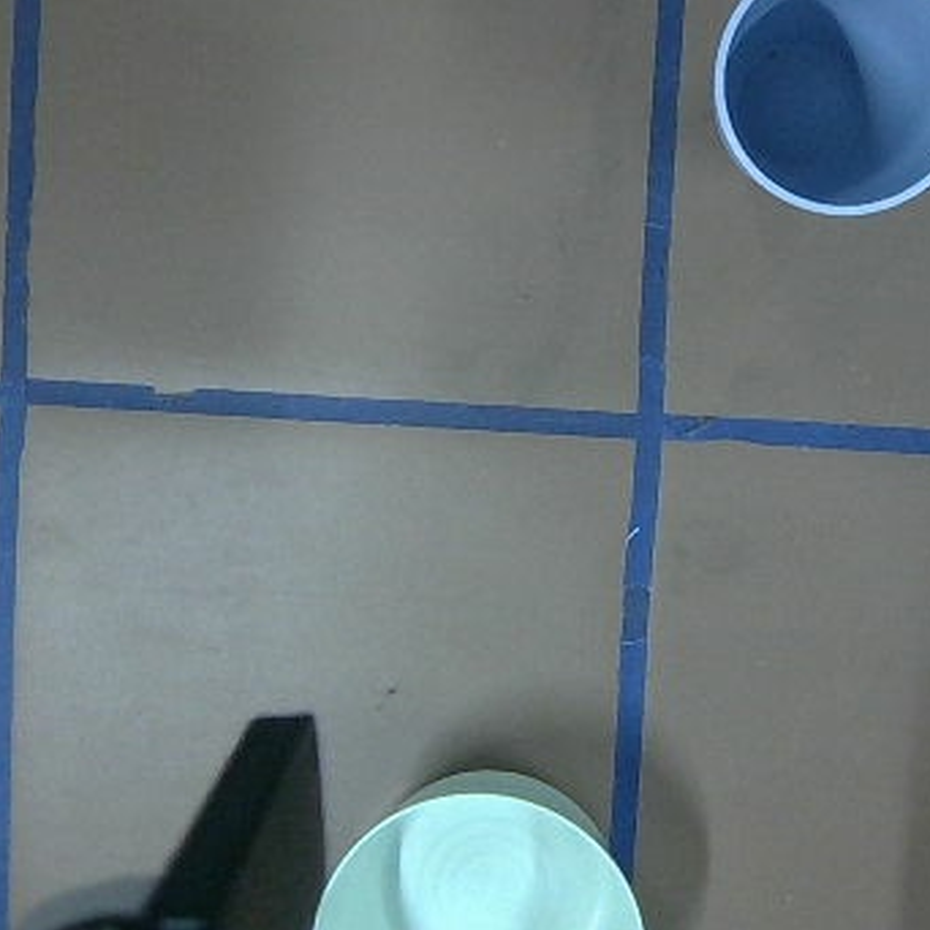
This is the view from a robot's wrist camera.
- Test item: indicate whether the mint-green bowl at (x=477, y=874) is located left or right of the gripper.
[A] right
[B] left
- B
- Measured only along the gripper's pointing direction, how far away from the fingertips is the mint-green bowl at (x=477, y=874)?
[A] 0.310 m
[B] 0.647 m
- A
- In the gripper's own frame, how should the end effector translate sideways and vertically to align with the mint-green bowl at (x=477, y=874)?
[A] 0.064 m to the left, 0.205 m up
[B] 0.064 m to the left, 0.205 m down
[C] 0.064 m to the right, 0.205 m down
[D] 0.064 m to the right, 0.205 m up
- B
